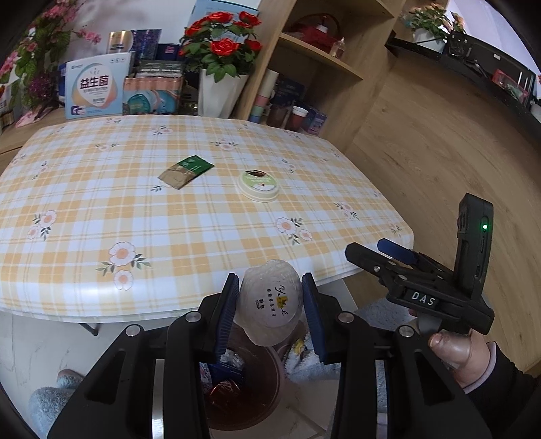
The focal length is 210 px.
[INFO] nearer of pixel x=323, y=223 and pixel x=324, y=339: Pixel x=324, y=339
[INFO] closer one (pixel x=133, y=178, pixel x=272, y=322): Pixel x=272, y=322
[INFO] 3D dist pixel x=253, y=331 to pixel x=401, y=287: 10.4 cm
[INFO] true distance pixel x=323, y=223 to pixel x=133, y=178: 37.7 cm
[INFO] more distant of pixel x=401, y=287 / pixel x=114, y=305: Pixel x=114, y=305
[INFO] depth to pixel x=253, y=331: 11.4 cm
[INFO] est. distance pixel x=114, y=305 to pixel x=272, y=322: 20.3 cm
